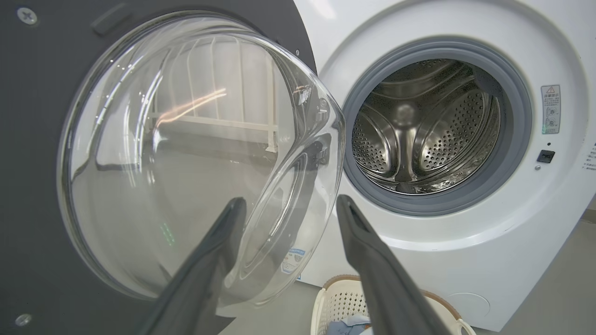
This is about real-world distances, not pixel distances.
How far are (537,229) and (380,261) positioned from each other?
530 mm

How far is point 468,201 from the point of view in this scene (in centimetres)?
42.8

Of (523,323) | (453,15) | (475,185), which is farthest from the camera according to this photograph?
(523,323)

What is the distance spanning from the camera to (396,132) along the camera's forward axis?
2.338 ft

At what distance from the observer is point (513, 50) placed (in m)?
0.327

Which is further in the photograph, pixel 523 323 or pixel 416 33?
pixel 523 323

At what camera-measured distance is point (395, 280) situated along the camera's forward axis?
2.52 inches

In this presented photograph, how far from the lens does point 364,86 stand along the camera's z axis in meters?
0.402

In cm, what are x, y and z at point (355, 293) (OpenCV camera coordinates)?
(13.2, 29.9, 51.7)

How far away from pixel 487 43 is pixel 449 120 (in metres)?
0.364

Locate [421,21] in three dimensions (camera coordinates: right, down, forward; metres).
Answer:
(0.191, -0.218, 0.345)

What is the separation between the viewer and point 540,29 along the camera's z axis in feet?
1.004

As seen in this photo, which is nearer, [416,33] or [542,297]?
[416,33]

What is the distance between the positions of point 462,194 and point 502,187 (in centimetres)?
6.6

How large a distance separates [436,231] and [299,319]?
38.0 cm

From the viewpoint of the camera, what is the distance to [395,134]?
2.351ft

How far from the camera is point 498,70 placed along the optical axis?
1.114 ft

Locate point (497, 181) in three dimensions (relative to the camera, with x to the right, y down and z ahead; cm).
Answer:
(36.0, 3.4, 40.1)

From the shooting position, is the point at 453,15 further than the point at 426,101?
No

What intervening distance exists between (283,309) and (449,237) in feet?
1.384

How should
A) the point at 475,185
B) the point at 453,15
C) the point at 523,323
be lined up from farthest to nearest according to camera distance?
the point at 523,323, the point at 475,185, the point at 453,15

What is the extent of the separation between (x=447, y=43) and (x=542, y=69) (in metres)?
0.147

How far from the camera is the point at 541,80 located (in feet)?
1.085
